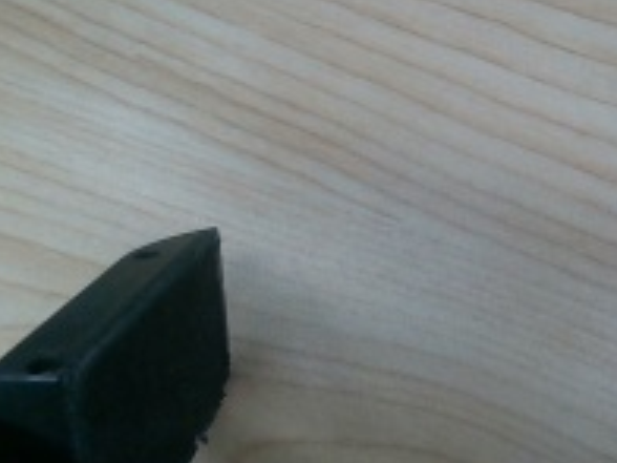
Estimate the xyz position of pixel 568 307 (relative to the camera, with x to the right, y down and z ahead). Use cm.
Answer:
(4.0, 1.2, 10.0)

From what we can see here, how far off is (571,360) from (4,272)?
3.58 inches

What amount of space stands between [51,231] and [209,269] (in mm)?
46

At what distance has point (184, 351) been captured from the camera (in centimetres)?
8.1

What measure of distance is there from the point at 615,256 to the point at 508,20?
53mm

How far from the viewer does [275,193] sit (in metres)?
0.119

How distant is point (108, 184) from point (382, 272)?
1.99 inches

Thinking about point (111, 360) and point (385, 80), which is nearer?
point (111, 360)

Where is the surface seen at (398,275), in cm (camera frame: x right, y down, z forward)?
(1.4, 0.7, 10.8)

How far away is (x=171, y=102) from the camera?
0.132 meters

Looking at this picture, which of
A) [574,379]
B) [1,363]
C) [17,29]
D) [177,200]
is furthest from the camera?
[17,29]

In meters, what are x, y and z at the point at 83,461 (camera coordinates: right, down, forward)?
(-0.019, 0.020, 0.064)

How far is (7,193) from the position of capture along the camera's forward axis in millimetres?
128

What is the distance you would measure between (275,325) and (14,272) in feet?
0.145

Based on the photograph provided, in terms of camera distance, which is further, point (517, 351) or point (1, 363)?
point (517, 351)

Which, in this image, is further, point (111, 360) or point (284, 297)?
point (284, 297)

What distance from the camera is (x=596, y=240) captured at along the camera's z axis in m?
0.105

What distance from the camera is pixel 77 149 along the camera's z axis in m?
0.130

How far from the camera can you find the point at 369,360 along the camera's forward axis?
10.3 centimetres

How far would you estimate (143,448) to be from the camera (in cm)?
7.3

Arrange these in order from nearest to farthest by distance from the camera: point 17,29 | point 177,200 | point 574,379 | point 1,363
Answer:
point 1,363
point 574,379
point 177,200
point 17,29

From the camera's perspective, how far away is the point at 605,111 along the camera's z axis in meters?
0.115

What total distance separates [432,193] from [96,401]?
6.6cm
